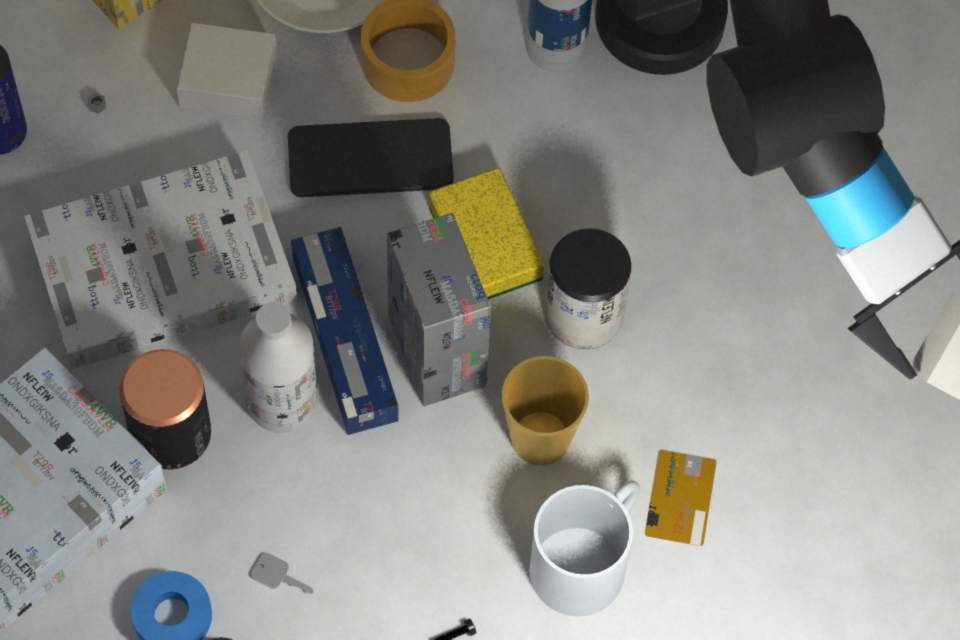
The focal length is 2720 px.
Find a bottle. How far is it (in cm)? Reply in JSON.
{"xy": [279, 369], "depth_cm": 236.7}
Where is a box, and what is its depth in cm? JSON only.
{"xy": [227, 70], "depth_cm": 260.3}
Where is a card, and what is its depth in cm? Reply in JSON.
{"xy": [680, 497], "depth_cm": 246.7}
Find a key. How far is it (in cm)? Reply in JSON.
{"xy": [275, 573], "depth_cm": 242.5}
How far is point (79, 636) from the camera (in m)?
2.40
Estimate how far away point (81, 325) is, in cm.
248.9
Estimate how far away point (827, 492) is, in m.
2.47
